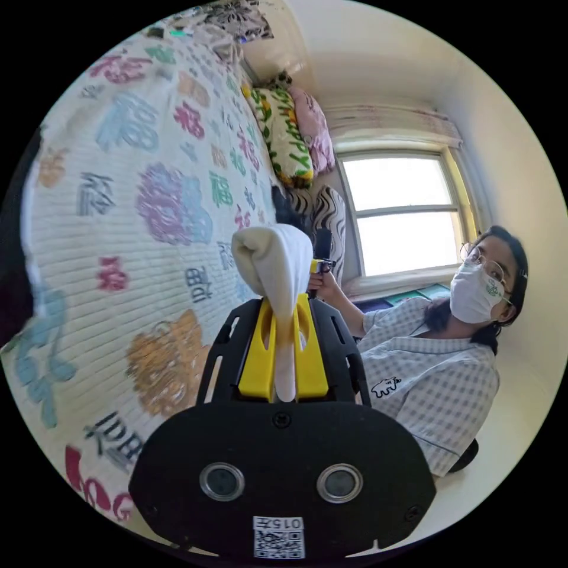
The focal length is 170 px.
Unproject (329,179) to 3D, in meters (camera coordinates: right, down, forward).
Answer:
(0.404, -1.030, 1.313)

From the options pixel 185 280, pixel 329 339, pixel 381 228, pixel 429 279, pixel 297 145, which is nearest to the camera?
pixel 329 339

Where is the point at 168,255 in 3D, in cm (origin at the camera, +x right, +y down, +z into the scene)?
(-19.4, -5.7, 22.9)

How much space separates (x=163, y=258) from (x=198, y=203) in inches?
6.11

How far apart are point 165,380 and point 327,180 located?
1.701 meters

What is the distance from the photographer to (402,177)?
51.49 inches

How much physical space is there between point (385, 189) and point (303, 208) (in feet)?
3.436

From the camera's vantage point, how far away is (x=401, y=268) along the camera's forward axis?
1505 mm

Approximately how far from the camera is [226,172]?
0.394 metres

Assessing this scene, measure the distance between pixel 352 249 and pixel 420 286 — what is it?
0.715 meters

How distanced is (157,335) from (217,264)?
0.203 meters

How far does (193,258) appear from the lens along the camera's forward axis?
282 millimetres

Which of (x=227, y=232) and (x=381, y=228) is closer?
(x=227, y=232)

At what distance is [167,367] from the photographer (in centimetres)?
19.9

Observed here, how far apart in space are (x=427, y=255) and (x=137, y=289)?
218.9cm

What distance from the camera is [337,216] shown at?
109.3 centimetres

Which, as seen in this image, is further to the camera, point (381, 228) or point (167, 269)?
point (381, 228)

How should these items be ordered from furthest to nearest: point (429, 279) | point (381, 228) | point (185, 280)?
point (381, 228) → point (429, 279) → point (185, 280)

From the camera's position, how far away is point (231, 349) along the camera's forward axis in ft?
0.255

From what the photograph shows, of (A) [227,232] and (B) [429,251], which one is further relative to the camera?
(B) [429,251]

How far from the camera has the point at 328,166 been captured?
3.958ft

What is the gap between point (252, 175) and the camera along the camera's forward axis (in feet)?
1.869

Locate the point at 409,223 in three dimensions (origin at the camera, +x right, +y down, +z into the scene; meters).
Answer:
(1.313, -0.707, 1.394)
